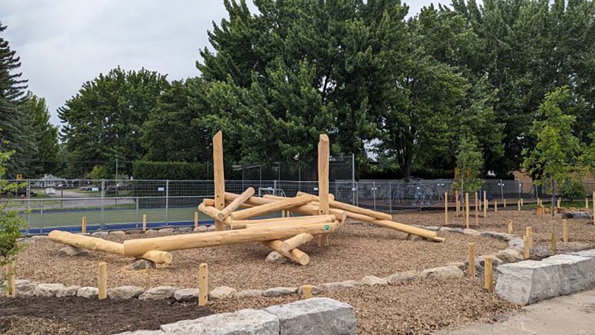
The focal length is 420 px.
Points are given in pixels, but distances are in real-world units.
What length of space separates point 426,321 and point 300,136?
14.3 meters

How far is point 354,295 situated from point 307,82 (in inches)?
548

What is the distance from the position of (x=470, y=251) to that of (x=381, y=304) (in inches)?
96.4

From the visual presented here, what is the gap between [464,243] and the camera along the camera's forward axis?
35.1 feet

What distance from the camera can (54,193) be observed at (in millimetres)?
22109

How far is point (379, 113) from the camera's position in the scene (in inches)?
875

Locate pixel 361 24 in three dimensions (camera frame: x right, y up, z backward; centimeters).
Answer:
(280, 627, -1858)

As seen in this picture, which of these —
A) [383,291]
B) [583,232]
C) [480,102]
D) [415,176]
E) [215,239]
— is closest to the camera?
[383,291]

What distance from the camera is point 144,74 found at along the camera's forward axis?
1971 inches

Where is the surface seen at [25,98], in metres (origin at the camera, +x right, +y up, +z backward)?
(-26.71, 6.77, -41.53)

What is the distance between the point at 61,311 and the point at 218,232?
3355 millimetres

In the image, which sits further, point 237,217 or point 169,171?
point 169,171

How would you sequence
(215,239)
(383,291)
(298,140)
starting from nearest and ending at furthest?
(383,291)
(215,239)
(298,140)

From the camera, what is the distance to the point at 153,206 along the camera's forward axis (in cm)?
1783

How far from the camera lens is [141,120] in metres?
47.3

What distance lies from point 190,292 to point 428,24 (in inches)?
1009

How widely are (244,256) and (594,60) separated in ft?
96.0

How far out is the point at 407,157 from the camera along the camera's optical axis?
1100 inches

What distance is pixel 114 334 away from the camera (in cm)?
402

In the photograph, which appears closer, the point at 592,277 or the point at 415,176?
the point at 592,277

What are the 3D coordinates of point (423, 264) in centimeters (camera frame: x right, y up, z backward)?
(243, -186, -812)

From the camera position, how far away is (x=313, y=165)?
20.2m

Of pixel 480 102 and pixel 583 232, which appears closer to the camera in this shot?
pixel 583 232
